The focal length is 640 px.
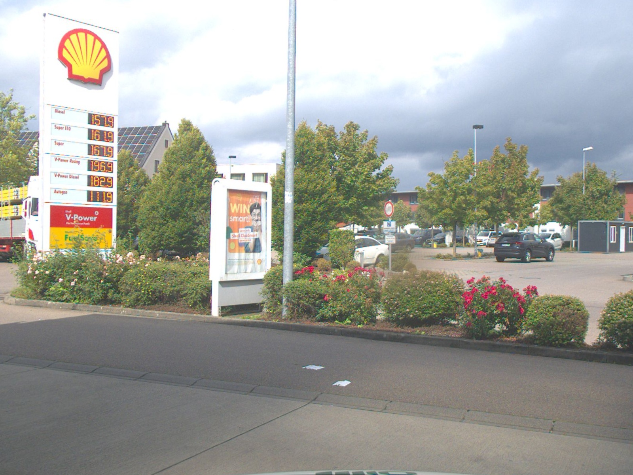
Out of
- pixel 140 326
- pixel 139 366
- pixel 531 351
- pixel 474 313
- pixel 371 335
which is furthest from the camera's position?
pixel 140 326

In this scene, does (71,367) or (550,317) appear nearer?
(71,367)

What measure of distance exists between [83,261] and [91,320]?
2.90m

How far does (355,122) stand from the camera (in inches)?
1313

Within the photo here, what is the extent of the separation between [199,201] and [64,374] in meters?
24.9

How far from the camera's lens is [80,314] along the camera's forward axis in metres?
13.3

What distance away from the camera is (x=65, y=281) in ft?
47.2

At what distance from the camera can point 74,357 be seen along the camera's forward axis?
8473mm

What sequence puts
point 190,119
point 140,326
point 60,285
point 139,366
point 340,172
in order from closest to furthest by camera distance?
point 139,366 → point 140,326 → point 60,285 → point 340,172 → point 190,119

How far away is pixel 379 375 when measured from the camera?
725cm

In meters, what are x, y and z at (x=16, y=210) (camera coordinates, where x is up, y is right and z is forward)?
(1.27, -14.75, 31.85)

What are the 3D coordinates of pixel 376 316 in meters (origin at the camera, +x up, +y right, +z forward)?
(-1.27, 1.02, 10.79)

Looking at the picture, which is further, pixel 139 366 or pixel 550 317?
pixel 550 317

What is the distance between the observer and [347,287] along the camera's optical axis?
11.7 meters

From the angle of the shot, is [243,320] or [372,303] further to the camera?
[243,320]

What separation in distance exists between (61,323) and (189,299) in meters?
2.78

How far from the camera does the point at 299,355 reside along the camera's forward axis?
8522 millimetres

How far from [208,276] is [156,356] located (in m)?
5.69

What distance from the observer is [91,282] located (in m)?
14.4

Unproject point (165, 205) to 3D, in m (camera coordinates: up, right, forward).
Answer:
(1.53, -7.62, 32.39)

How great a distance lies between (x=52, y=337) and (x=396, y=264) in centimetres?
1594

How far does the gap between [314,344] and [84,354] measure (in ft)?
10.3

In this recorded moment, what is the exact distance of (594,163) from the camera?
5435cm
